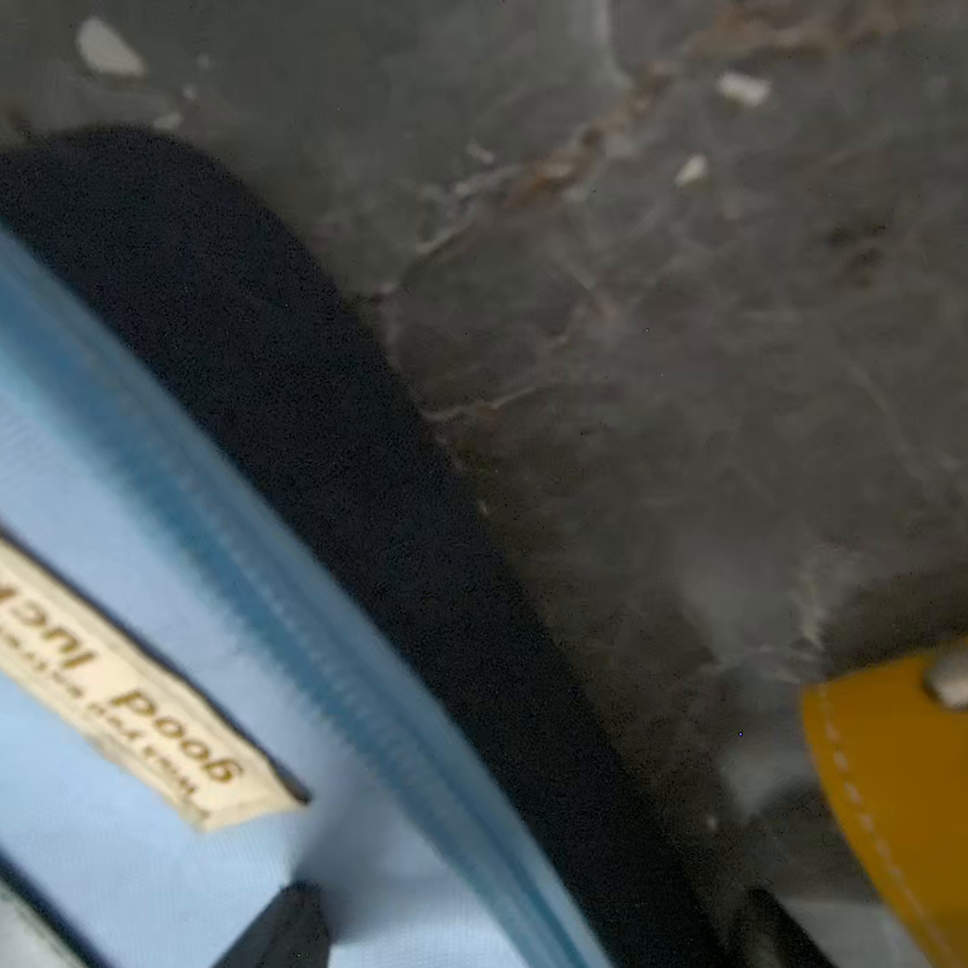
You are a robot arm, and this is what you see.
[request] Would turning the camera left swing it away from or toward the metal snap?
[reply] away from
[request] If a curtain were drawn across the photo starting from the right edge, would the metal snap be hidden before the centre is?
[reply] yes
